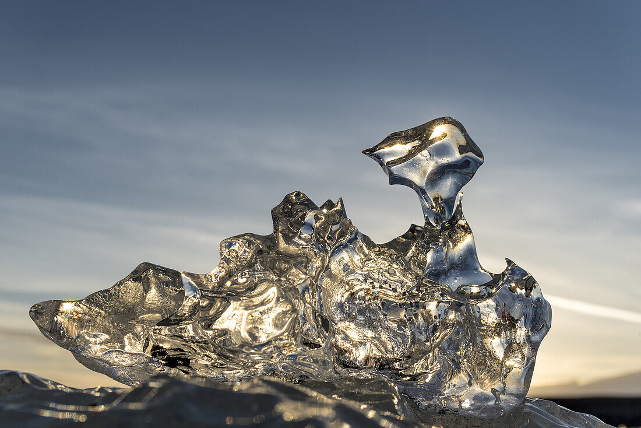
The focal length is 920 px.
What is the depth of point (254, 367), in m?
0.68
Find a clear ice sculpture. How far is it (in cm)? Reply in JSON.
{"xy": [334, 302], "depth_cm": 73.4}
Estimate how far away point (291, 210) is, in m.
0.79
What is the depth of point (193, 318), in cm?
68.7
